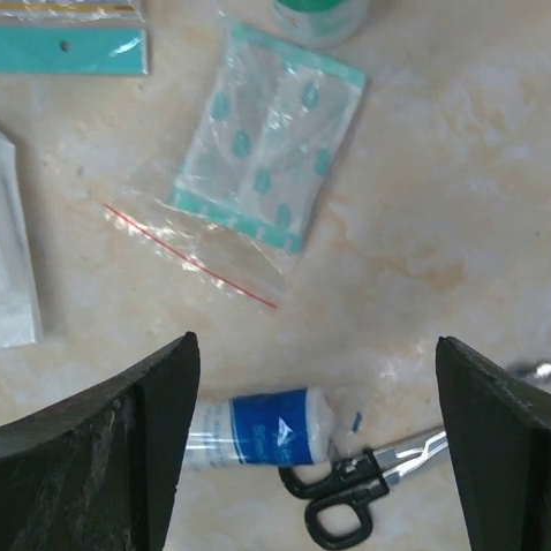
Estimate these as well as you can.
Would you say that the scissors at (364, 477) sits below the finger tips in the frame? yes
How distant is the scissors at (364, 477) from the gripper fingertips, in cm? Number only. 12.9
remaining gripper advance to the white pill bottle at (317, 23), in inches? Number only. 5.1
